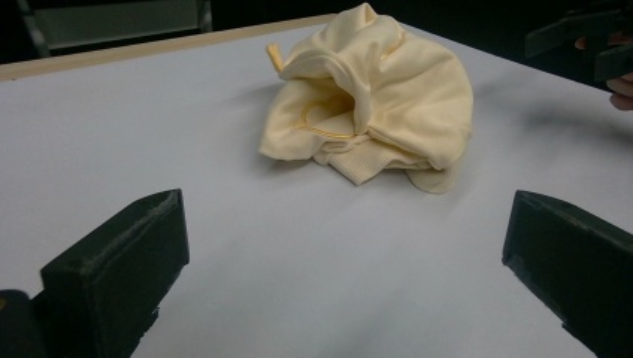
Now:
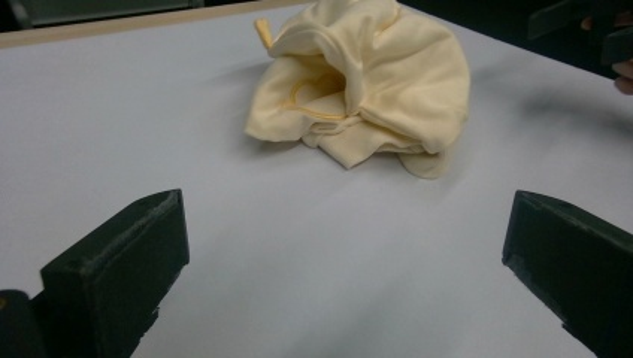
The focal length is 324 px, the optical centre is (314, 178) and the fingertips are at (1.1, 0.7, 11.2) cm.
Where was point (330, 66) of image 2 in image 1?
[339, 88]
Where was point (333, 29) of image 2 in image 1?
[342, 54]
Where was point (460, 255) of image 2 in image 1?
[465, 266]
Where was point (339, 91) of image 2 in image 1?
[348, 111]
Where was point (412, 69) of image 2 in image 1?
[417, 89]
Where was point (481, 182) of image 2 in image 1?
[486, 196]
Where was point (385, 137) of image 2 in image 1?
[393, 155]
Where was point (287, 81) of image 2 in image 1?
[298, 102]
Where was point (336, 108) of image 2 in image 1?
[345, 127]
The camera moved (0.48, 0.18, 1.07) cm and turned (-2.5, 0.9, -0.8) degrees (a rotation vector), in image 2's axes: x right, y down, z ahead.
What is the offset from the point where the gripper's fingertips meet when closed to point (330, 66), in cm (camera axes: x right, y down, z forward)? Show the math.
Same point in image 1: (339, 88)
Lens distortion: small
With the camera's turn undone = (339, 88) rotated by (2.5, -0.9, 0.8) degrees = (336, 73)
Shift in y = 73 − 66 = 7 px, too small to triangulate
Estimated depth ≈ 23.9 cm
Right of the camera = (x − centre x) × depth ÷ focal length = (330 − 314) × 23.9 ÷ 324 = 1.2 cm
Down from the camera = (y − centre y) × depth ÷ focal length = (66 − 178) × 23.9 ÷ 324 = -8.3 cm
Offset = (right, down, depth) − fingertips = (1.2, -8.3, 23.9) − (1.1, 0.7, 11.2) = (0.1, -9.0, 12.7) cm
Between the fingers? no
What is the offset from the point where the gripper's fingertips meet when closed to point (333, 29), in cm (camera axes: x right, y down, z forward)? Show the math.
Same point in image 1: (342, 54)
Lens distortion: small
With the camera's turn undone = (342, 54) rotated by (2.5, -0.9, 0.8) degrees = (339, 38)
Shift in y = 38 − 29 = 9 px, too small to triangulate
Estimated depth ≈ 19.7 cm
Right of the camera = (x − centre x) × depth ÷ focal length = (333 − 314) × 19.7 ÷ 324 = 1.2 cm
Down from the camera = (y − centre y) × depth ÷ focal length = (29 − 178) × 19.7 ÷ 324 = -9.1 cm
Offset = (right, down, depth) − fingertips = (1.2, -9.1, 19.7) − (1.1, 0.7, 11.2) = (0.1, -9.8, 8.5) cm
Between the fingers? no
